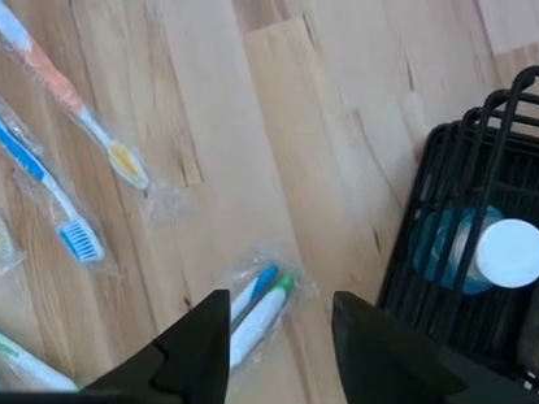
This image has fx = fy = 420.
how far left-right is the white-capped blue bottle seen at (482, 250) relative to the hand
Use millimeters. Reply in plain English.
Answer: In the left-right direction, the white-capped blue bottle seen at (482, 250) is displaced from the claw by 68 millimetres right.
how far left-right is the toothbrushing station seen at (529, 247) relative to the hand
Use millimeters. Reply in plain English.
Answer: In the left-right direction, the toothbrushing station seen at (529, 247) is displaced from the claw by 82 millimetres right.
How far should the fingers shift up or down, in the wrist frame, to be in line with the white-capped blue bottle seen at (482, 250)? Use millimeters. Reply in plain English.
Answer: The vertical component of the white-capped blue bottle seen at (482, 250)'s offset from the gripper axis, in the wrist image, is 2 millimetres up.
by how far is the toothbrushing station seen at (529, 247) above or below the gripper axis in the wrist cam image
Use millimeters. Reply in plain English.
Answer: On the wrist cam picture, the toothbrushing station seen at (529, 247) is away from where the fingers aim, vertically, by 4 millimetres up.
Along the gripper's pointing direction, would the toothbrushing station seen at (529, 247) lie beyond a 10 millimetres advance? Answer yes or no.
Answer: yes
